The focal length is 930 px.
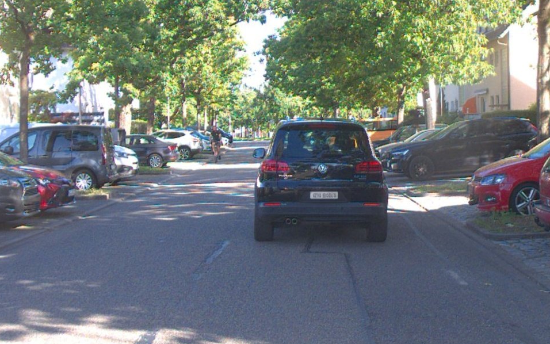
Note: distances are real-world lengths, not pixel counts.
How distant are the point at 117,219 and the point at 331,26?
29.9 metres

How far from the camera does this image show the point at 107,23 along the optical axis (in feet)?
78.3

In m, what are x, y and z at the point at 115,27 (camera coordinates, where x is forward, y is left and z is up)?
(23.26, 3.95, 3.43)

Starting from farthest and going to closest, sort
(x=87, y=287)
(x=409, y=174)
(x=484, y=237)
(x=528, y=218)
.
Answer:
(x=409, y=174) → (x=528, y=218) → (x=484, y=237) → (x=87, y=287)

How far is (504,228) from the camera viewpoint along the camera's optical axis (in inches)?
549

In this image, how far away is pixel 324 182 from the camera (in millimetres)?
11814

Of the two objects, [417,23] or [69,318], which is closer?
[69,318]

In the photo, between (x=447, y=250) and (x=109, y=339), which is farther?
(x=447, y=250)

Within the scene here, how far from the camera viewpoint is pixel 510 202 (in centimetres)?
1544

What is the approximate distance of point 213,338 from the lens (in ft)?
24.1

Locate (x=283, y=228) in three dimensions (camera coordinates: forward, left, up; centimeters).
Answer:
(1202, -12, -69)

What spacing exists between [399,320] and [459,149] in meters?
19.6

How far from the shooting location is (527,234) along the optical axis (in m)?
13.1

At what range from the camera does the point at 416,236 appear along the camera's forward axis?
13.9 metres

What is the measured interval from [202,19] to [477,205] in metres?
25.9

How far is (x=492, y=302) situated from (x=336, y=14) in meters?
38.0

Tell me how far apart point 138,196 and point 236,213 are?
8.31 m

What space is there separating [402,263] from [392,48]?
27.8 metres

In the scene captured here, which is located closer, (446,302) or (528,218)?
(446,302)

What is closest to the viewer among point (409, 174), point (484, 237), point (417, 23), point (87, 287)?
point (87, 287)

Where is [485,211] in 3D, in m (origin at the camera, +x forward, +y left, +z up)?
(15.73, -3.60, -0.65)

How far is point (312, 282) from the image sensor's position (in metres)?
9.85

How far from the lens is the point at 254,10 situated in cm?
4320
